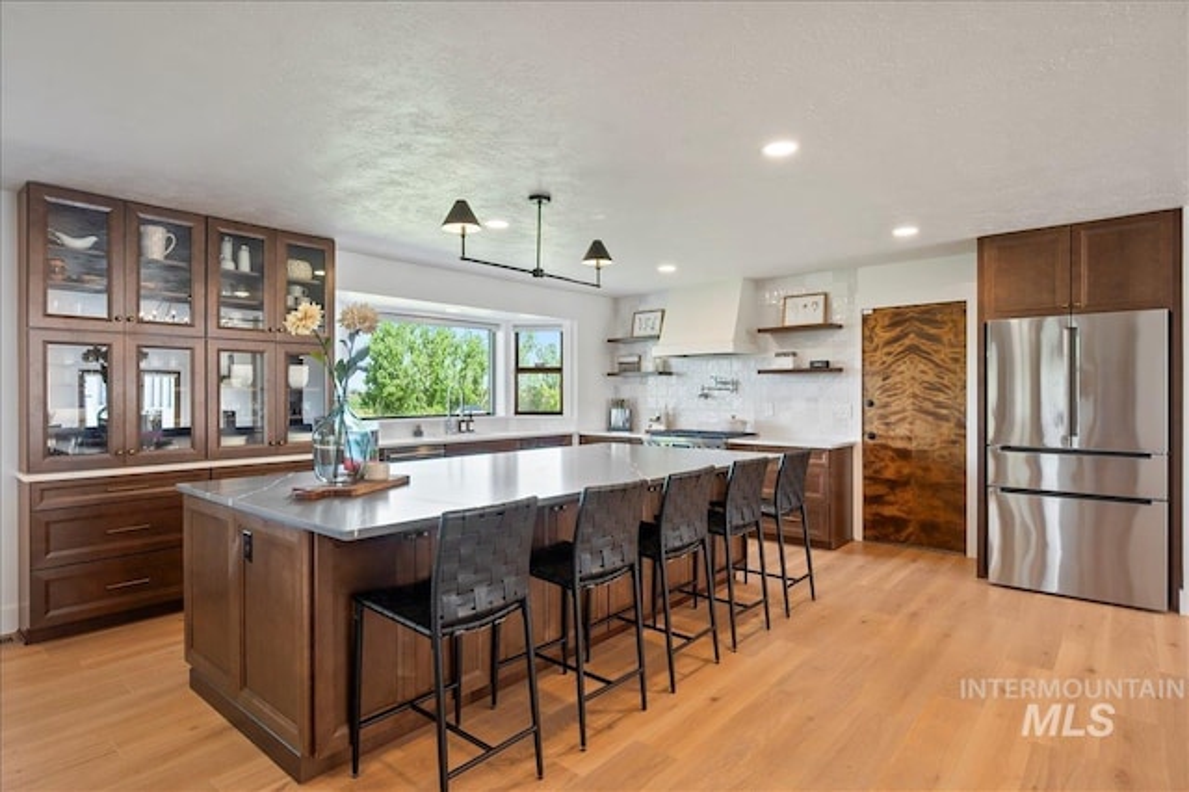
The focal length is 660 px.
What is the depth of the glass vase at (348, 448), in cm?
263.1
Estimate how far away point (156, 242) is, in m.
3.848
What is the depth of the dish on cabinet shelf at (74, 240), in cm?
357.6
